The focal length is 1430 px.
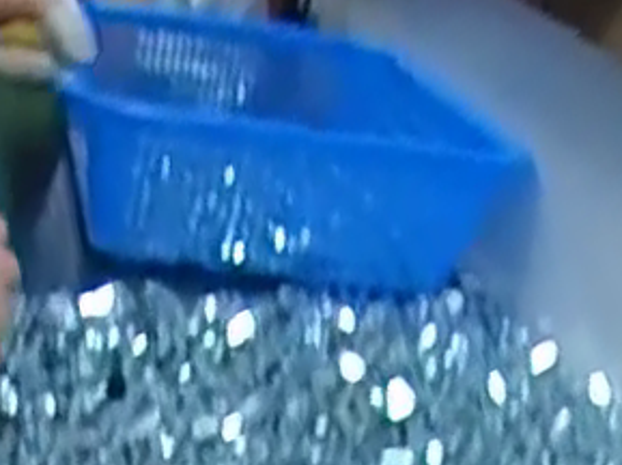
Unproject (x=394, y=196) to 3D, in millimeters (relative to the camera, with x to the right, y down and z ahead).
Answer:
(63, -27, 1096)

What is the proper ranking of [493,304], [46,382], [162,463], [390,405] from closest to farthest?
1. [162,463]
2. [390,405]
3. [46,382]
4. [493,304]

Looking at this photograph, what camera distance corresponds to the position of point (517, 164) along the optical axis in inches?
42.09

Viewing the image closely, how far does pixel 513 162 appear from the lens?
42.03 inches

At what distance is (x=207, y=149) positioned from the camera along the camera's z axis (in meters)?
1.118

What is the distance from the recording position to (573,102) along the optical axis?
48.70 inches

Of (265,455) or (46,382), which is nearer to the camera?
(265,455)

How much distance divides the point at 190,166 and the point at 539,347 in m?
0.307

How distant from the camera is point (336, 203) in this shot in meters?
1.109

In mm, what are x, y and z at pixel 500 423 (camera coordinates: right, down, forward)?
(105, 106, 794)

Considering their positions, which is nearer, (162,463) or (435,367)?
(162,463)

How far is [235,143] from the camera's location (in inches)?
44.66

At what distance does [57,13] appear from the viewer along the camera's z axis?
0.957 meters

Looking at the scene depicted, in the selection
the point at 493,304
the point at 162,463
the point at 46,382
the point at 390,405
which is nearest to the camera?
the point at 162,463

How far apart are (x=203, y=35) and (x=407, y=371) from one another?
0.721 metres

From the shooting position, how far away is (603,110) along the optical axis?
118.0 cm

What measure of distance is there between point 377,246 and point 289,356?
261 mm

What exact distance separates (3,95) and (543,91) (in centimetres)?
49.3

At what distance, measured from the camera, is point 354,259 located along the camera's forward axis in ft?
3.594

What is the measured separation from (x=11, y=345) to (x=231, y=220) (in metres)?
0.270

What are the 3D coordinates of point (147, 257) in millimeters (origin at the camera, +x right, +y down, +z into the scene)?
(-123, 19, 1079)

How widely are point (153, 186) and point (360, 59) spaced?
1.257 ft

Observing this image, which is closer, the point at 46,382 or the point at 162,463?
the point at 162,463
